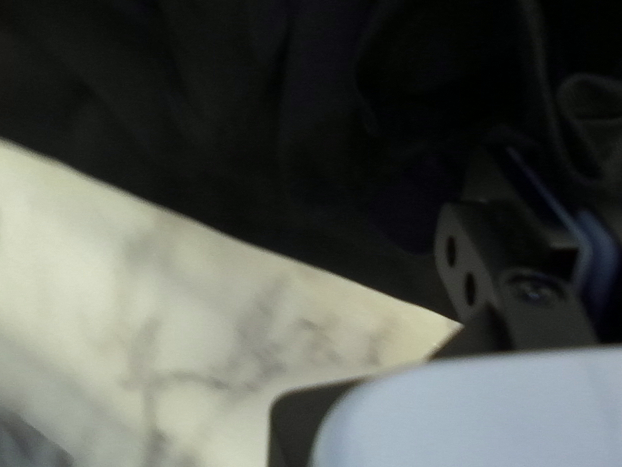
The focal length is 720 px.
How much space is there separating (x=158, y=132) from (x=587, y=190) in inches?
7.06

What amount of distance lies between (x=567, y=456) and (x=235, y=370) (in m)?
0.31

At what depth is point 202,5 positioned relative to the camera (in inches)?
9.20

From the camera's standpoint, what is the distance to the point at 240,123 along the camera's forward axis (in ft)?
0.85

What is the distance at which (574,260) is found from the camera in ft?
0.40

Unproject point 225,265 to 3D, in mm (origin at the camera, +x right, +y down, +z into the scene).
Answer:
(-41, 15, 339)

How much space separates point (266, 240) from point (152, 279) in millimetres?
78

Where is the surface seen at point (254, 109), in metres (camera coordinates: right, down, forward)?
(-0.020, -0.044, 0.255)

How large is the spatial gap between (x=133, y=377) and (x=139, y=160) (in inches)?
5.70

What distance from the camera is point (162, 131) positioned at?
0.28 meters

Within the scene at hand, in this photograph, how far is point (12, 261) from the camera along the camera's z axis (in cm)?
38.1

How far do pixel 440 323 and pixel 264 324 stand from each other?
0.08m

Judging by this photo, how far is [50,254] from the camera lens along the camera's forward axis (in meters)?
0.37

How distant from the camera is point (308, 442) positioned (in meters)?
0.09

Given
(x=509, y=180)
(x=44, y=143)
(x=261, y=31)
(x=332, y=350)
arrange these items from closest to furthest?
1. (x=509, y=180)
2. (x=261, y=31)
3. (x=44, y=143)
4. (x=332, y=350)

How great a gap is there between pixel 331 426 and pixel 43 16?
246mm

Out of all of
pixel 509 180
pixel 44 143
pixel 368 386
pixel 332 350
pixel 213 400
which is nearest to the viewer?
pixel 368 386

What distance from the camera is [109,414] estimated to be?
416 mm

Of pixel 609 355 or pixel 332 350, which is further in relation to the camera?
pixel 332 350

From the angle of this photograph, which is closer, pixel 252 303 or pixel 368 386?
pixel 368 386

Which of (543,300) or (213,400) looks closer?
(543,300)

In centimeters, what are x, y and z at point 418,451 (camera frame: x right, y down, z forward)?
(1.0, 2.1, 7.1)

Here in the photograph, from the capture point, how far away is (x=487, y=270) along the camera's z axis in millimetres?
128
